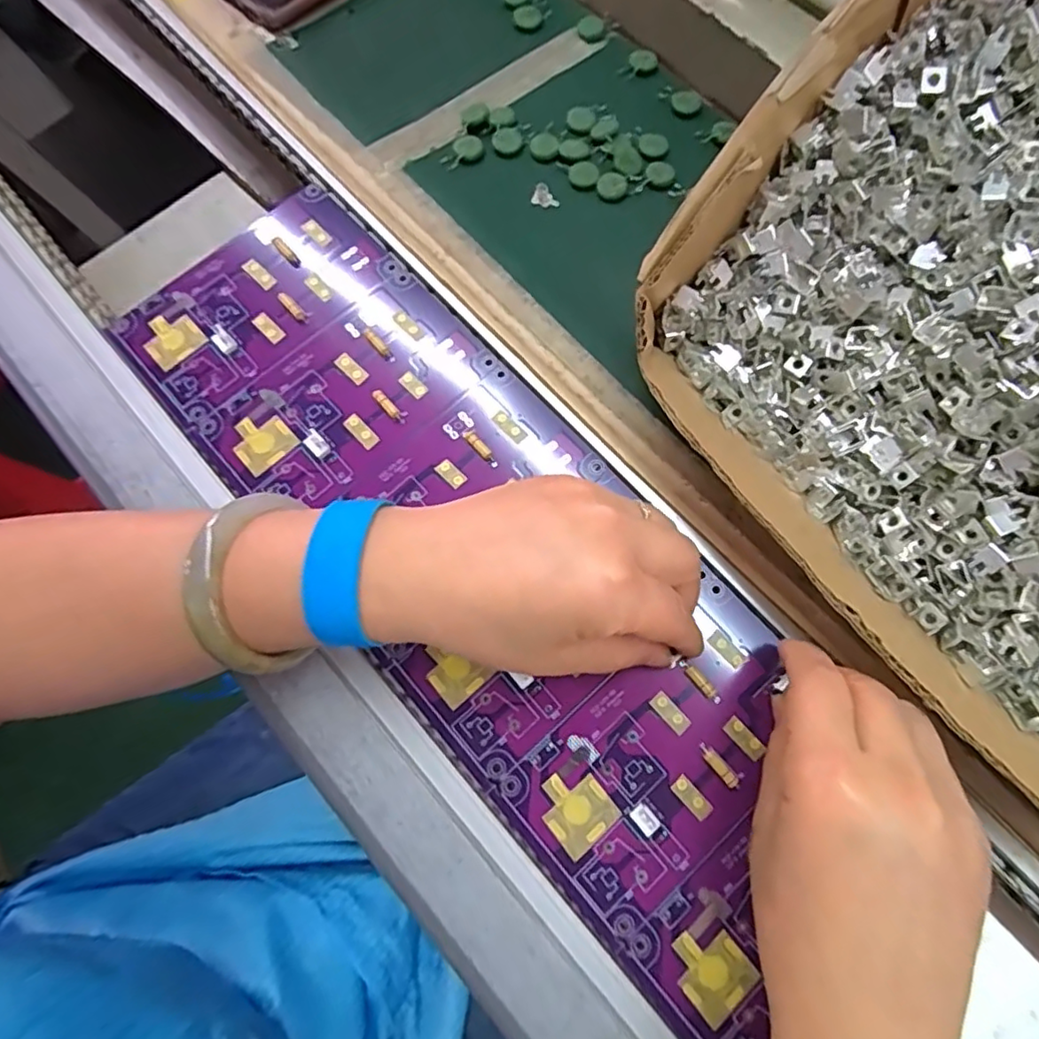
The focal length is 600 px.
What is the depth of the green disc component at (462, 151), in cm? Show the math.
Endpoints: (449, 149), (485, 149)
Physical size: about 2.0 cm
Apparent size = 485 - 449 = 36 px
Depth = focal length * physical size / apparent size = 600 * 2.0 / 36 = 33.3 cm
